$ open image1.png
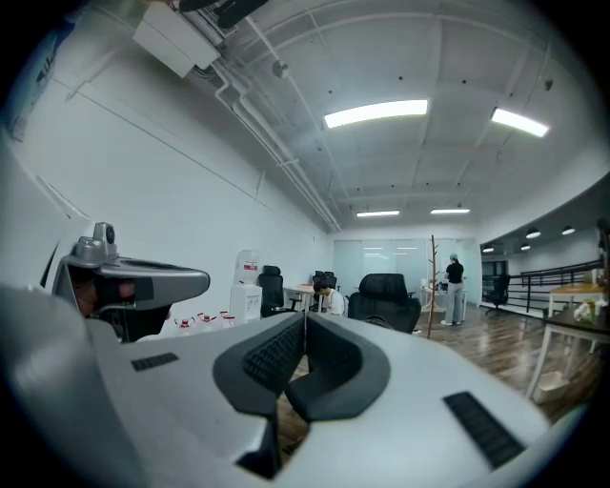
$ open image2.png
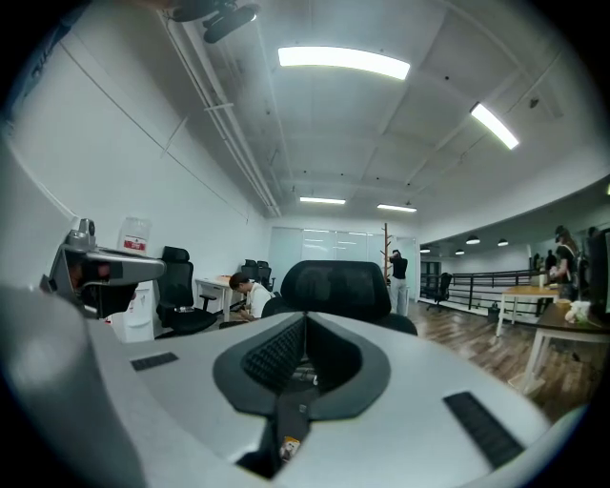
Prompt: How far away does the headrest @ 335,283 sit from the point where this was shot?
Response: 0.44 meters

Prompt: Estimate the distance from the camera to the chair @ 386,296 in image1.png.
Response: 0.85 meters

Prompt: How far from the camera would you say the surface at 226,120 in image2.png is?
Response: 1.37 meters

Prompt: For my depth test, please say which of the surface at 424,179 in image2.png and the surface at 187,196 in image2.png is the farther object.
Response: the surface at 424,179 in image2.png

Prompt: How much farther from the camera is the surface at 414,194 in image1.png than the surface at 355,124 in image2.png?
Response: 1.34 meters

